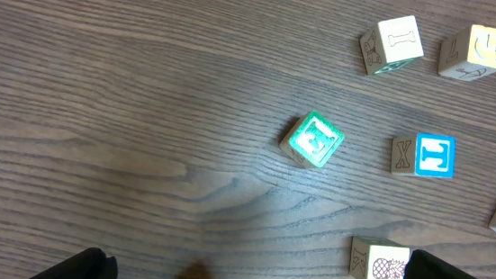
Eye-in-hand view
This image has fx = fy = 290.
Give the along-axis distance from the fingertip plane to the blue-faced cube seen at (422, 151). 12.1 centimetres
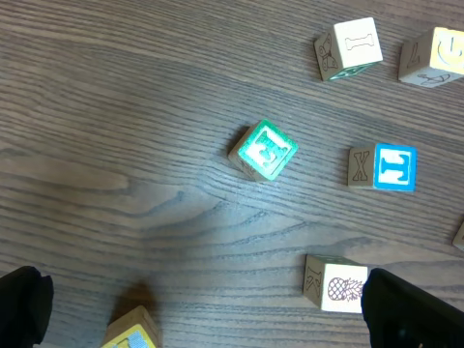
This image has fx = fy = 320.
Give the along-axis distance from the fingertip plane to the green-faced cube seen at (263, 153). 11.7 centimetres
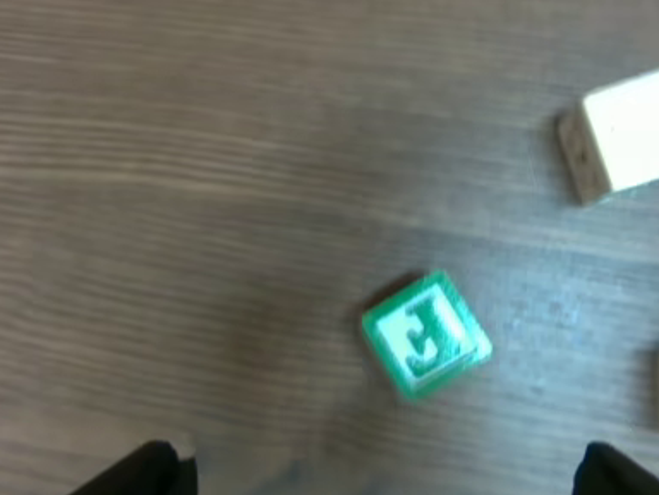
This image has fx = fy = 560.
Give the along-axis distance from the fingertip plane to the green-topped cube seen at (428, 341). 7.3 centimetres
